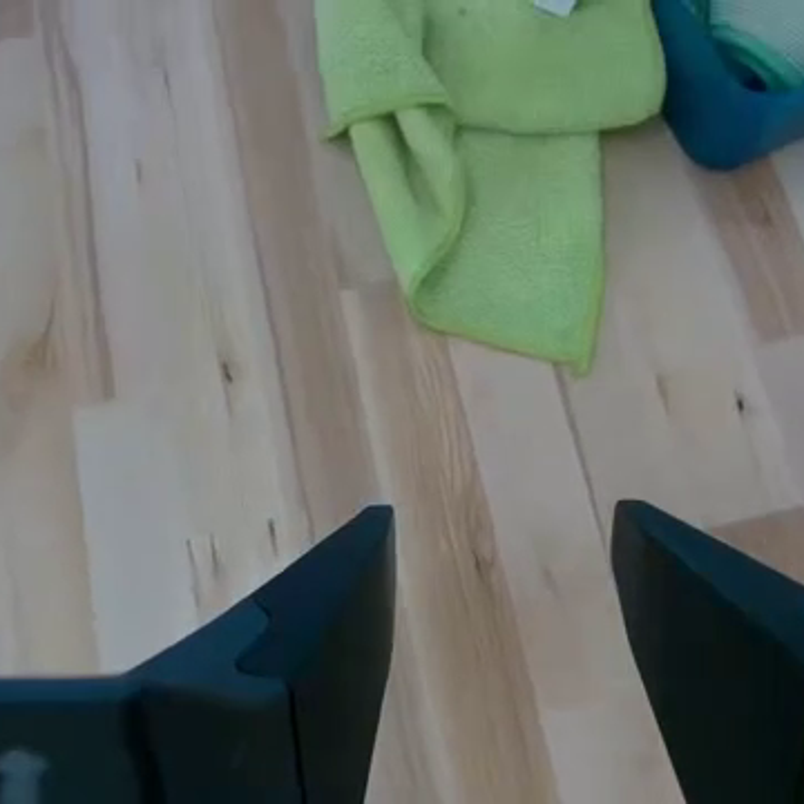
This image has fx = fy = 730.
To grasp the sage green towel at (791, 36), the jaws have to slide right.
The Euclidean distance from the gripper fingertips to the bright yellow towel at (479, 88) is 30 centimeters.
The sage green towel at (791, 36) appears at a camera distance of 30 centimeters.
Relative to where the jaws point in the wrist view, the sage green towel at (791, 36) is 10 centimeters up.
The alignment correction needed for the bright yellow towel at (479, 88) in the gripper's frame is 1 centimeter right and 8 centimeters up.
